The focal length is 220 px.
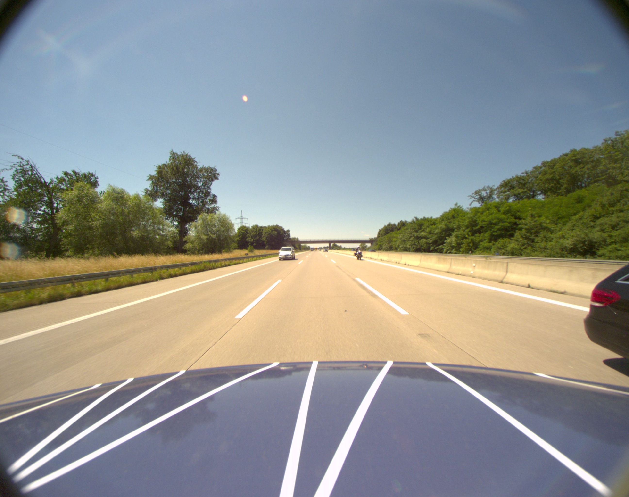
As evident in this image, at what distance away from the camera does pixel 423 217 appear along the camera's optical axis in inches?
2529

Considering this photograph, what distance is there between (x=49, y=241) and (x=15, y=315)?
39333mm

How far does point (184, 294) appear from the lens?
863cm

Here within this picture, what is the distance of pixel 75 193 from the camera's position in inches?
927

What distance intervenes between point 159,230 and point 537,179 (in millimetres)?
87078

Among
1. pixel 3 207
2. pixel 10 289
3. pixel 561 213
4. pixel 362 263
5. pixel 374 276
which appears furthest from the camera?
pixel 561 213

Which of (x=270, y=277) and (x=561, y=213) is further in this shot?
(x=561, y=213)

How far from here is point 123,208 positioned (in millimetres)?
26530

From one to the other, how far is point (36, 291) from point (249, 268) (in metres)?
12.8

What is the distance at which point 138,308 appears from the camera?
21.8 feet

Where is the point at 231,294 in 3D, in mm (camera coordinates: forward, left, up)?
(8182, 3128, -1623)

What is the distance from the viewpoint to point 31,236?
97.5 feet

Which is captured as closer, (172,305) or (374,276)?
(172,305)

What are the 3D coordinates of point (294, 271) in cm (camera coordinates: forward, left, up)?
(1565, 153, -146)

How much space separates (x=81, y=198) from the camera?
23.4m

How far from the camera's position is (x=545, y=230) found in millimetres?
30885

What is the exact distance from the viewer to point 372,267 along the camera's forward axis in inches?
676

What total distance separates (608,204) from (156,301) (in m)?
44.6

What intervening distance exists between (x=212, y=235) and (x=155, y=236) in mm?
8599

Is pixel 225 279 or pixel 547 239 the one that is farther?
pixel 547 239

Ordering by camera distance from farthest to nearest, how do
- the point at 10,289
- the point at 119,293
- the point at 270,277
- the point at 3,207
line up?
the point at 3,207
the point at 270,277
the point at 119,293
the point at 10,289

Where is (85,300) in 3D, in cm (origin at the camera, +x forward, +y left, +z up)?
(801, 837, -178)

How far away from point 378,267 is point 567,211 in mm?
38293
